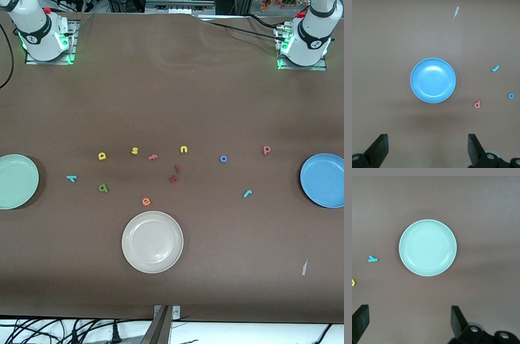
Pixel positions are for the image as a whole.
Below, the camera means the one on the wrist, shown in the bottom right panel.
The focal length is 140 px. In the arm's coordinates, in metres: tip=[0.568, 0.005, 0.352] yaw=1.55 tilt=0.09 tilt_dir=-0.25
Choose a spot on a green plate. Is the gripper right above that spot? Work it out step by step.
Green plate: pixel (428, 247)
Where the gripper would land: (418, 254)
Gap right in the image ≈ 0.034 m
Gap up in the image ≈ 0.027 m
Image right, in the arm's axes = (cos(yaw), sin(yaw)) = (cos(1.55), sin(1.55)) = (0.021, 1.000)
Image up, in the arm's axes = (-sin(yaw), cos(yaw)) = (-1.000, 0.021)
Move = gap right × image right + gap up × image up = 0.034 × (0.021, 1.000) + 0.027 × (-1.000, 0.021) = (-0.026, 0.035) m
Goal = tip + move = (0.568, 0.005) + (-0.026, 0.035) = (0.542, 0.040) m
Length of the move = √((-0.026)² + 0.035²) = 0.044 m
Lined up (within 0.02 m)? 0.044 ≥ 0.02, so no
